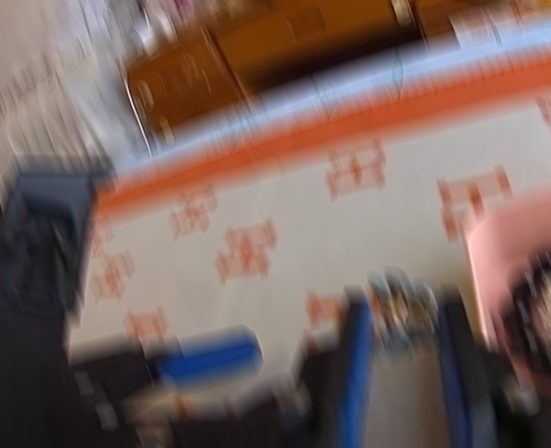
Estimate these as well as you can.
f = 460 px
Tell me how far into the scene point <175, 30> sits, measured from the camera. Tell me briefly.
From where the picture was taken, point <175, 30> is about 1.207 m away.
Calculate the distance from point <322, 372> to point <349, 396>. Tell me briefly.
Point <349, 396> lies at a distance from point <322, 372> of about 0.011 m.
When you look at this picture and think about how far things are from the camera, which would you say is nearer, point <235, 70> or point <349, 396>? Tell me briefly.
The nearer to the camera, of point <235, 70> and point <349, 396>, is point <349, 396>.
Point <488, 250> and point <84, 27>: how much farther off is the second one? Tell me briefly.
The depth of point <84, 27> exceeds that of point <488, 250> by 1.073 m.
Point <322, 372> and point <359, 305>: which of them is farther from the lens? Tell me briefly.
Of point <322, 372> and point <359, 305>, the more distant from the viewpoint is point <359, 305>.
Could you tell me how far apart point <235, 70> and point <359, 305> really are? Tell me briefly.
The segment joining point <235, 70> and point <359, 305> has a length of 1.114 m.
